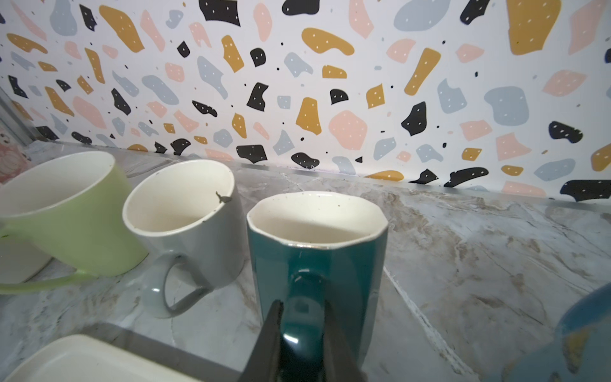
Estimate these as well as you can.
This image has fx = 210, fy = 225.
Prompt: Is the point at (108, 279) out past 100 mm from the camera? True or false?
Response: true

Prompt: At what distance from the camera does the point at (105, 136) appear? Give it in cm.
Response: roughly 44.8 cm

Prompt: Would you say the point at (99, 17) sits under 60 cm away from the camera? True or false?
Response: true

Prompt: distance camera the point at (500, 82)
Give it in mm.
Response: roughly 250 mm

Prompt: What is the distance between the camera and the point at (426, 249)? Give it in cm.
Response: roughly 24.0 cm

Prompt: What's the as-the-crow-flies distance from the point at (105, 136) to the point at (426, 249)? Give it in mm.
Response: roughly 612 mm

